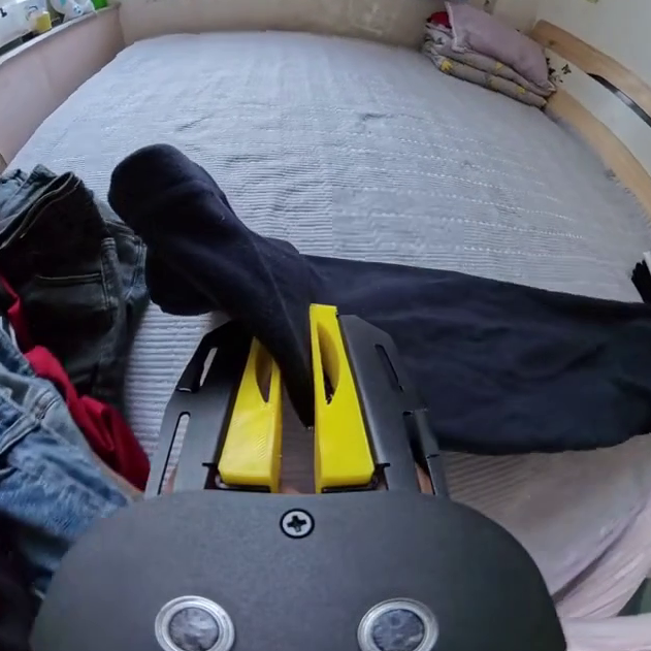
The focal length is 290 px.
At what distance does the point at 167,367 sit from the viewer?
1.060 ft

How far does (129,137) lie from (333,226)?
1.826ft

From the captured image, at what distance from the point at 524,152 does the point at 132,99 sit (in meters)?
1.33

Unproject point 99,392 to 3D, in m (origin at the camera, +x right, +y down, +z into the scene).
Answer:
(-0.238, 0.078, 0.248)

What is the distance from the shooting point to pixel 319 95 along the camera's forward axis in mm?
697

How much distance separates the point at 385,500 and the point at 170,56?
1.53 metres

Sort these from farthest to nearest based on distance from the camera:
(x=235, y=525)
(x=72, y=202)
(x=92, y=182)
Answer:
(x=92, y=182)
(x=72, y=202)
(x=235, y=525)

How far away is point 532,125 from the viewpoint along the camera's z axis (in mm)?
972

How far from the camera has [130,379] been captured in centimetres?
30.6

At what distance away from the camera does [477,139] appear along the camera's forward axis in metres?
0.74

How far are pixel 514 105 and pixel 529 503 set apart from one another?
170.9 centimetres

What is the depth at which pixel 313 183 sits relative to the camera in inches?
19.95

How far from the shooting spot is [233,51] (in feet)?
2.76

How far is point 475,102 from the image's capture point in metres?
0.93

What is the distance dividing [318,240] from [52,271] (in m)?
0.38

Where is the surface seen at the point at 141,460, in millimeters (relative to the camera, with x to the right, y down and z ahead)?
(-186, 145, 247)

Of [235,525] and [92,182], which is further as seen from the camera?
[92,182]

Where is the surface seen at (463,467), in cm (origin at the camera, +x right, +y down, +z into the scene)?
(17.7, 18.3, 32.7)

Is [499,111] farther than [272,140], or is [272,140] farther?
[499,111]

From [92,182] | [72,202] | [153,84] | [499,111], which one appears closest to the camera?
[72,202]

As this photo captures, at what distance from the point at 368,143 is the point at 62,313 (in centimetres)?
68.8

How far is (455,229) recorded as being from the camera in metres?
0.52

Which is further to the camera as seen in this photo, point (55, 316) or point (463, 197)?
point (463, 197)
